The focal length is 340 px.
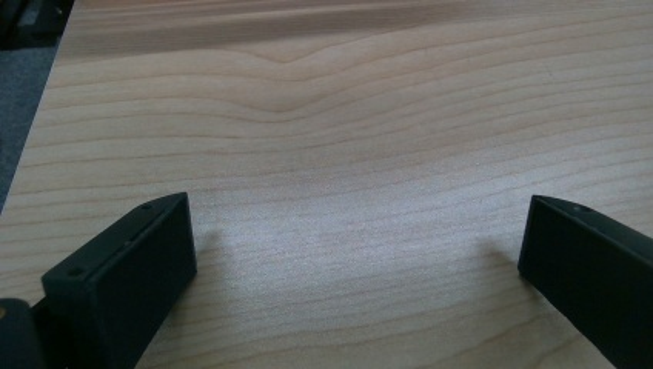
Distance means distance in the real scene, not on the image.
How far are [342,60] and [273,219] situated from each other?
0.071 metres

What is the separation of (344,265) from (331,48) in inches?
3.49

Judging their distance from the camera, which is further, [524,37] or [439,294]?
[524,37]

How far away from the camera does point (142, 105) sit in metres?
0.124

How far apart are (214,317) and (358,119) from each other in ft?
0.259

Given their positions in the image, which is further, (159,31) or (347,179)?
(159,31)

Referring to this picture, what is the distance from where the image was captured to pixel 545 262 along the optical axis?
0.254 ft

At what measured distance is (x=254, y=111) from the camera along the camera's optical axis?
12.2 centimetres

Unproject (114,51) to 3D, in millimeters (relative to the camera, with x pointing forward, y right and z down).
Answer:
(136, -87, -55)

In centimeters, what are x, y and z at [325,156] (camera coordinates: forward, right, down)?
(11.4, 0.0, -1.0)

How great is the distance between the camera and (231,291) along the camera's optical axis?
0.307 ft

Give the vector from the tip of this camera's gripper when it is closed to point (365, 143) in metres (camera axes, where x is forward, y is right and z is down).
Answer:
(0.002, 0.004, -0.022)

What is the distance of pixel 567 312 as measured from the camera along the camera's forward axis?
0.239ft

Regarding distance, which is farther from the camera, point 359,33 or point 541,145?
point 359,33

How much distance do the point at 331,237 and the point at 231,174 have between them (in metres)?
0.039

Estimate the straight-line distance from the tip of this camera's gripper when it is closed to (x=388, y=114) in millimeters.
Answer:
36

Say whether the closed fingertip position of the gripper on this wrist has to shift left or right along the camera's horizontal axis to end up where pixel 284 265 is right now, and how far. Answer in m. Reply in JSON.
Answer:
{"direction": "left", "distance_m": 0.022}

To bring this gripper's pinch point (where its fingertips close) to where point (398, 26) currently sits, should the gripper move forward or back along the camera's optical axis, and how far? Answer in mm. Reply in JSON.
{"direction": "forward", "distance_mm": 29}

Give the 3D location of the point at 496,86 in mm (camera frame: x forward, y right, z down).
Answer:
(128, 65, -38)

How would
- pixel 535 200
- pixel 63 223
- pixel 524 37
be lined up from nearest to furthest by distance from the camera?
pixel 535 200, pixel 63 223, pixel 524 37

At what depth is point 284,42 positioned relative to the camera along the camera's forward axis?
0.139 m

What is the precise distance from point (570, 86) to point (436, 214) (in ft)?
0.261

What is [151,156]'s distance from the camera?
114 millimetres

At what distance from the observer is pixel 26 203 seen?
0.106 meters

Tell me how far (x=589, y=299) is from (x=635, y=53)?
0.126 meters

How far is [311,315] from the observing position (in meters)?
0.091

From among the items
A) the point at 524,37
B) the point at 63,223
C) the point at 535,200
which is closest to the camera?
the point at 535,200
